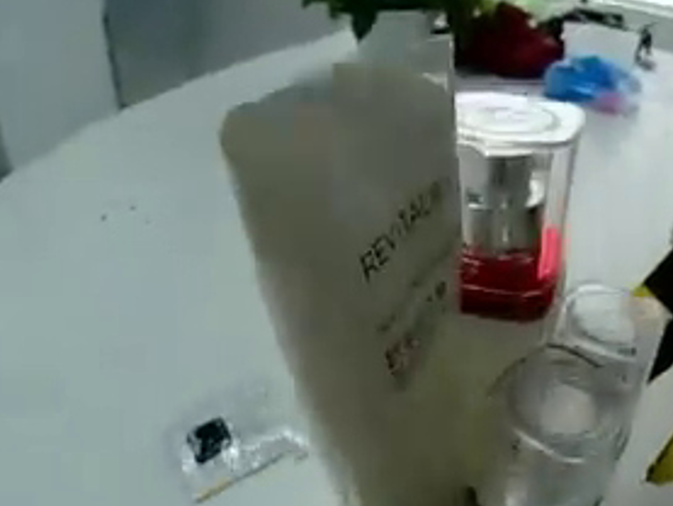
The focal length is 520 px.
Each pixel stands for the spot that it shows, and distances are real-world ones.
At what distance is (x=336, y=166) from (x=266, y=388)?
0.230 metres

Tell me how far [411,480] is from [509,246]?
0.193 ft

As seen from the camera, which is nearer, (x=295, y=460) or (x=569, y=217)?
(x=295, y=460)

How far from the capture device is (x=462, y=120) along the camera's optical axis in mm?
116

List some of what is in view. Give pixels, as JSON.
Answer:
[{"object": "small clear sachet", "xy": [229, 443]}, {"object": "small clear-capped bottle", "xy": [552, 439]}]

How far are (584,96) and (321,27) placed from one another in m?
2.034

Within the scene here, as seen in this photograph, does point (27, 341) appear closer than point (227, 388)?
No

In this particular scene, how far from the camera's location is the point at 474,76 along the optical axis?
0.870 m

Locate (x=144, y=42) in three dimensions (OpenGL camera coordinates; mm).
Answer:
(-1204, 1320, -2809)

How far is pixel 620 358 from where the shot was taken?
0.104 metres

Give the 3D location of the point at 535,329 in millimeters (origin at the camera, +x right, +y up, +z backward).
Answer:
(49, -18, -119)

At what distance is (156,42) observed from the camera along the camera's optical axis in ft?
9.192

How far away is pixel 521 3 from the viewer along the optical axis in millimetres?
1215

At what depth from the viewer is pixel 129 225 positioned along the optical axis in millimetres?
505

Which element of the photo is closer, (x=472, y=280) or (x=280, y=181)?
(x=280, y=181)

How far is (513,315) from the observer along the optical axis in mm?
119

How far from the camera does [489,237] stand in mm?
116

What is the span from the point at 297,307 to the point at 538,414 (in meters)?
0.060
